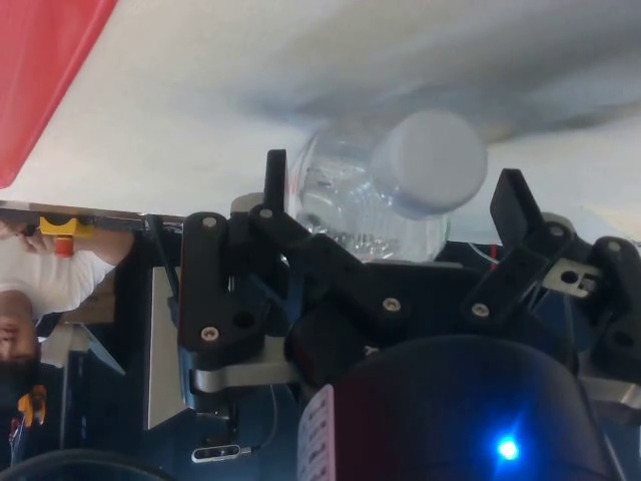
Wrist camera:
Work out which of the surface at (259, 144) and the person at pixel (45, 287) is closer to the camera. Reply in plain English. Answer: Between the surface at (259, 144) and the person at pixel (45, 287), the one that comes first in depth is the surface at (259, 144).
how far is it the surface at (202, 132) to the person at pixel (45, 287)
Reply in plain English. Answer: In the real scene, the surface at (202, 132) and the person at pixel (45, 287) are separated by 1768 mm, point to point.
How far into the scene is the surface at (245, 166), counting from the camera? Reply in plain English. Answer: The image puts the surface at (245, 166) at a depth of 357 mm.
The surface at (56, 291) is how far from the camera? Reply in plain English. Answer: The image puts the surface at (56, 291) at a depth of 1875 mm.
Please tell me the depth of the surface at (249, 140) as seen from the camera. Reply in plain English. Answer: As far as I can tell, the surface at (249, 140) is 288 mm from the camera.
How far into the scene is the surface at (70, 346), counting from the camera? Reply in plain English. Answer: The camera sees the surface at (70, 346) at a depth of 3382 mm.
